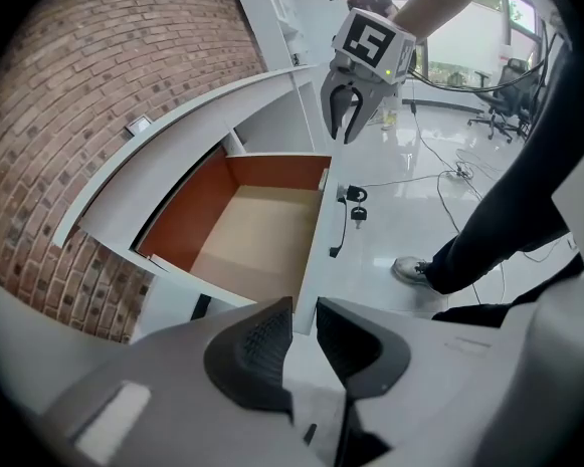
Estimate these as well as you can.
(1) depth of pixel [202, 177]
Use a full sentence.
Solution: Looking through the camera, pixel [202, 177] is about 11.5in away.
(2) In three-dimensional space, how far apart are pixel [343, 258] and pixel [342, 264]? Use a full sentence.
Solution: Pixel [342, 264] lies at a distance from pixel [343, 258] of about 1.2in.
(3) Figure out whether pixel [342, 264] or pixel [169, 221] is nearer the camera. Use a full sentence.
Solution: Between pixel [169, 221] and pixel [342, 264], the lens is nearest to pixel [169, 221].
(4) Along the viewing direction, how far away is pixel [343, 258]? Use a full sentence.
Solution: From where the picture was taken, pixel [343, 258] is about 27.3in away.
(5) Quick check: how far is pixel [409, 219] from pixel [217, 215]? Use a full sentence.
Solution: Pixel [409, 219] and pixel [217, 215] sit about 34.5in from each other.
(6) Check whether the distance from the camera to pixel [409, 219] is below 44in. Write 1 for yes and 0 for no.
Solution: 1
